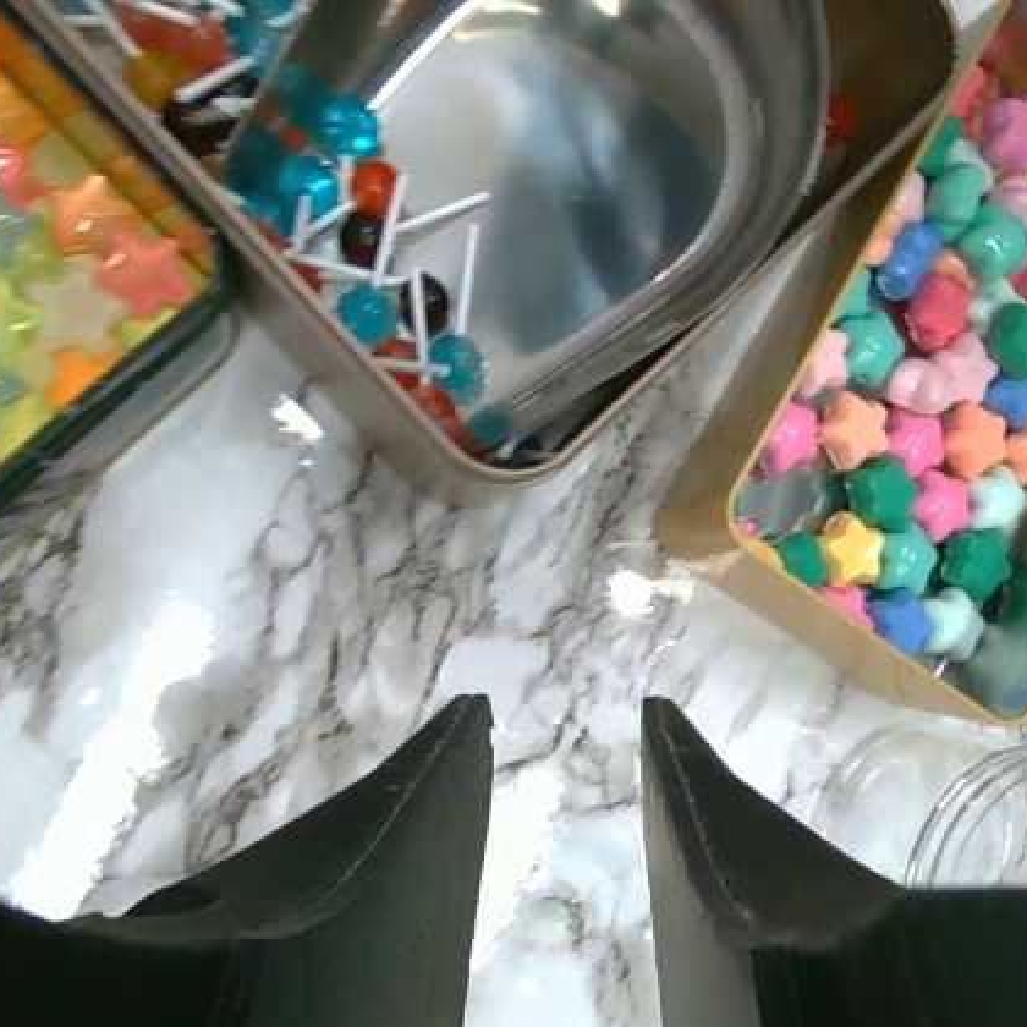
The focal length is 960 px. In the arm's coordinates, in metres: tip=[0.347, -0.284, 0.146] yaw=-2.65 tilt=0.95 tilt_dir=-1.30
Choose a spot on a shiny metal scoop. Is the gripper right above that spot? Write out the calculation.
Shiny metal scoop: at (636, 135)
Where the gripper would land: (442, 682)
Gap right in the image ≈ 0.052 m
Gap up in the image ≈ 0.156 m
Image right, in the arm's axes = (cos(yaw), sin(yaw)) = (cos(-2.65), sin(-2.65)) = (-0.882, -0.472)
Image up, in the arm's axes = (-sin(yaw), cos(yaw)) = (0.472, -0.882)
Move = gap right × image right + gap up × image up = 0.052 × (-0.882, -0.472) + 0.156 × (0.472, -0.882) = (0.028, -0.162) m
Goal = tip + move = (0.347, -0.284) + (0.028, -0.162) = (0.375, -0.446) m
Length of the move = √(0.028² + (-0.162)²) = 0.164 m
Lined up (within 0.02 m)? 0.164 ≥ 0.02, so no
